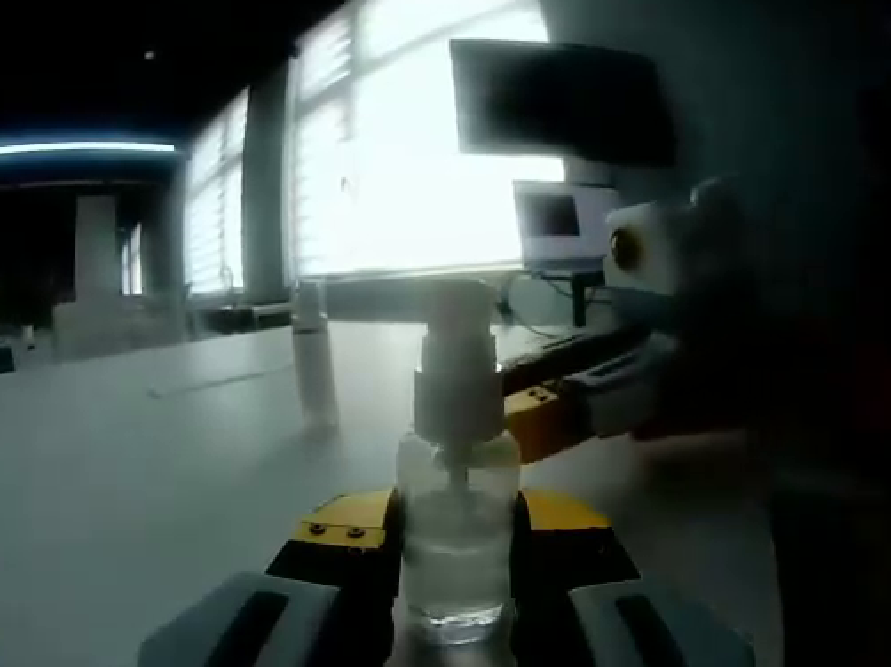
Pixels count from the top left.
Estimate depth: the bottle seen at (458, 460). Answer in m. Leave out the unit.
0.090

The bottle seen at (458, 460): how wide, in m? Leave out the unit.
0.032

